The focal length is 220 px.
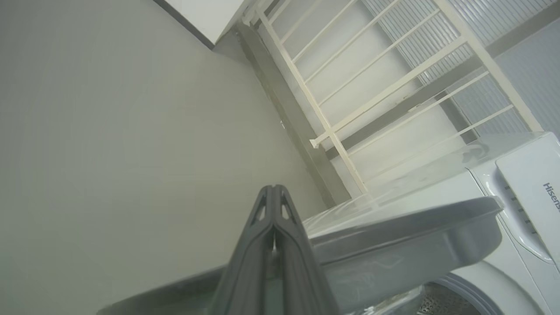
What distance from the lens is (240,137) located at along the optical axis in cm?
103.1

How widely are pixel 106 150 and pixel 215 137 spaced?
394 millimetres

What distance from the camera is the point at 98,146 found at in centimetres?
57.8

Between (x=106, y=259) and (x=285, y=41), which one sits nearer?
(x=106, y=259)

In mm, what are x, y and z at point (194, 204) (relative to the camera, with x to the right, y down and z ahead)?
(-280, 168, 686)

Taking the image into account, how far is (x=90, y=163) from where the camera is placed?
1.781ft

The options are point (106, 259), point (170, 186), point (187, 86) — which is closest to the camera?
point (106, 259)

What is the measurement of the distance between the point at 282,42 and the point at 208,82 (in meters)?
0.50

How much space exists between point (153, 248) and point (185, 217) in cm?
12.2

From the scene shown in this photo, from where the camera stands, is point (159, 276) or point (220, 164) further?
point (220, 164)

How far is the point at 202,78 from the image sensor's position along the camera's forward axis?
3.526ft

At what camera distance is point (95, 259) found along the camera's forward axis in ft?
1.47

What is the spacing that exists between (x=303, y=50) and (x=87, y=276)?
1261 mm

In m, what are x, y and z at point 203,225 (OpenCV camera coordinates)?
(-0.243, 0.233, 0.667)

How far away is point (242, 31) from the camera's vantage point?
139.4 centimetres

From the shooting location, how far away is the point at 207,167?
2.615ft

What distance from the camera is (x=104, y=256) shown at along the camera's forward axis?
18.25 inches

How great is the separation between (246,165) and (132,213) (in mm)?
478

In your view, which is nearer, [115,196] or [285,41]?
[115,196]

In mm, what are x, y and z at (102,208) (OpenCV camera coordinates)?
(-440, 139, 509)

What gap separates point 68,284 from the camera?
0.40 m

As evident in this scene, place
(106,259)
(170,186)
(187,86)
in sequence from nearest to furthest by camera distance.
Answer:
(106,259) < (170,186) < (187,86)

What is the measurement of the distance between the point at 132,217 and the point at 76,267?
0.15 m
